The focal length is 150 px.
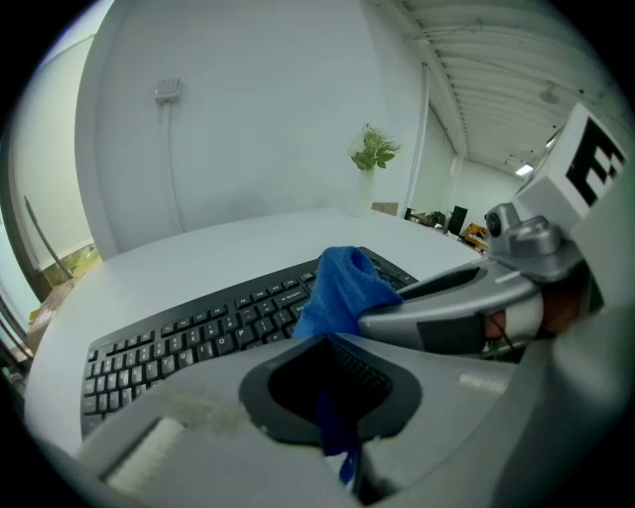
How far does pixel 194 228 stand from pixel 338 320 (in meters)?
0.656

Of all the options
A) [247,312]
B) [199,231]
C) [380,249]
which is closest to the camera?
[247,312]

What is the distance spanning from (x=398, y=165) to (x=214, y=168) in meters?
1.369

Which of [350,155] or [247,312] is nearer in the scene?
[247,312]

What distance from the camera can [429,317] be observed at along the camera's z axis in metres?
0.054

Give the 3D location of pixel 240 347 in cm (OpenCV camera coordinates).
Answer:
(-6.9, 7.7, 10.6)

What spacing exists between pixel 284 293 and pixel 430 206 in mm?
3691

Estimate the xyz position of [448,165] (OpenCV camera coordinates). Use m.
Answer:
(3.175, -2.310, 2.724)

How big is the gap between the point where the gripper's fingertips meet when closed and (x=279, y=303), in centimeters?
6.6

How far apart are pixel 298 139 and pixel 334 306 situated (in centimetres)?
74.8

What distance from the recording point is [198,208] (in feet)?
1.523

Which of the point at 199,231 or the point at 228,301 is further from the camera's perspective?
the point at 199,231

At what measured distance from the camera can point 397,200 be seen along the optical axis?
1352 mm

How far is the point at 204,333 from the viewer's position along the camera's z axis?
0.356 ft

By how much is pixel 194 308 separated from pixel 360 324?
0.538 ft

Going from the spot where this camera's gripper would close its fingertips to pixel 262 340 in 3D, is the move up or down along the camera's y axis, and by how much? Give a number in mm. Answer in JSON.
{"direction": "down", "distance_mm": 19}

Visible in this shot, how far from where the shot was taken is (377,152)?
39.3cm

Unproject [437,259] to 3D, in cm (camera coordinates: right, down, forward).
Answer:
(26.8, 0.5, 30.0)

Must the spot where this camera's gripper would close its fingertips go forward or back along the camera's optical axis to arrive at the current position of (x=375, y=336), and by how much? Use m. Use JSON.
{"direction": "back", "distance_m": 0.027}

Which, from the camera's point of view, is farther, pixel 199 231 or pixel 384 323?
pixel 199 231

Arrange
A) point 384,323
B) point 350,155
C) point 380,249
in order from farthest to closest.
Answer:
1. point 350,155
2. point 380,249
3. point 384,323

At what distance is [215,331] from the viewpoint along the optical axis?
11.2 cm

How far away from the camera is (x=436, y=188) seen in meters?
2.590

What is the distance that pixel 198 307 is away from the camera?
128 mm

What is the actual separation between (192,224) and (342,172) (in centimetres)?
80.2

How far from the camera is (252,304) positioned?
147 mm

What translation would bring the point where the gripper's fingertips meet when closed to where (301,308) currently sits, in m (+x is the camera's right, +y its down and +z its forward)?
(-0.029, -0.002, 0.036)
